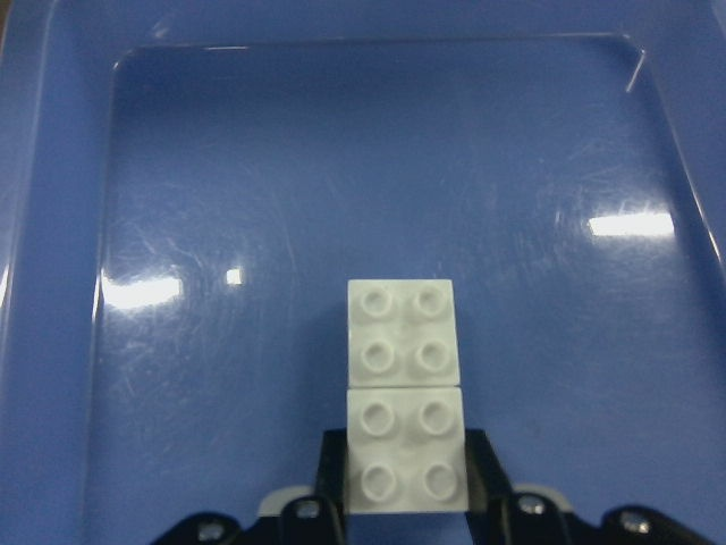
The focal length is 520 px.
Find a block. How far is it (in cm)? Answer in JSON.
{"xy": [402, 324], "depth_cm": 15.3}
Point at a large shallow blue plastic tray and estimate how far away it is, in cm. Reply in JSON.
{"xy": [216, 159], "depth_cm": 19.2}
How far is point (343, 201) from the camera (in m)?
0.190
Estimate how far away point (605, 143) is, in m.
0.205
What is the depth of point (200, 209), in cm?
18.5
